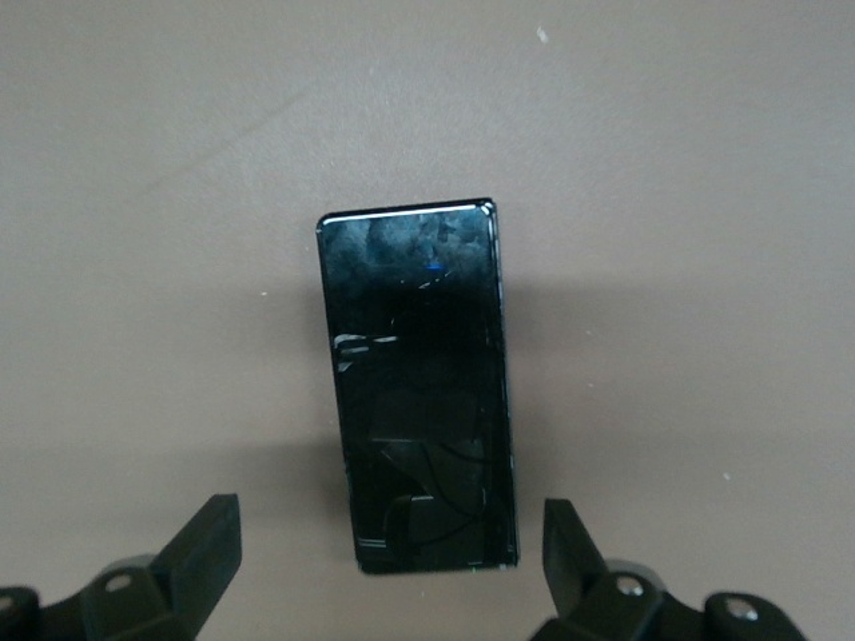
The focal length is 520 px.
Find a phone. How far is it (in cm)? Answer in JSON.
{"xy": [410, 273], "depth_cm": 19.3}
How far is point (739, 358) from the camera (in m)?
0.217
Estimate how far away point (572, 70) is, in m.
0.199
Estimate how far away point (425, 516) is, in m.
0.210
